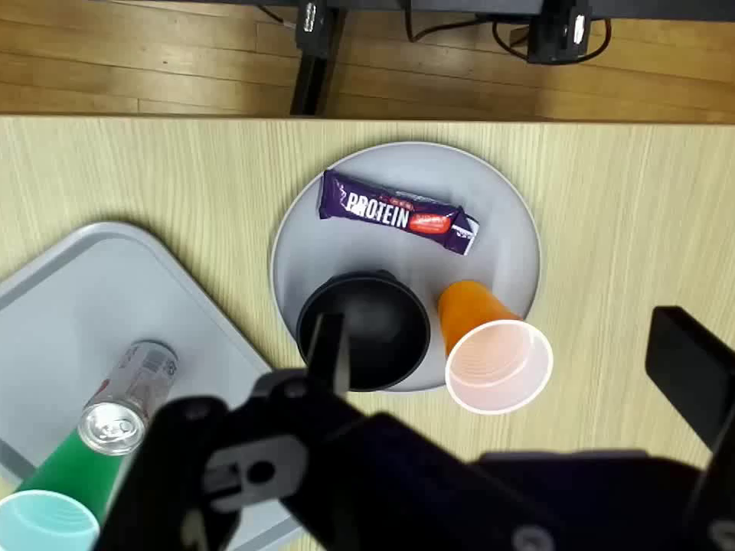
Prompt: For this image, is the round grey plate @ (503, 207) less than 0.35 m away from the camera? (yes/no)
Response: no

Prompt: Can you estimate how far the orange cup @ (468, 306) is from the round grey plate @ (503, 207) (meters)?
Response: 0.103 m

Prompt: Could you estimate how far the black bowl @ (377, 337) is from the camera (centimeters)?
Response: 56.9 cm

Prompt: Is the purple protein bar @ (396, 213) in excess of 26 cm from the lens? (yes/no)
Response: yes

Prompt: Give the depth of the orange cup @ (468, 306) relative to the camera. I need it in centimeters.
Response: 51.2 cm

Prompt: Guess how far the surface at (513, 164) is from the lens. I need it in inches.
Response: 20.5 in

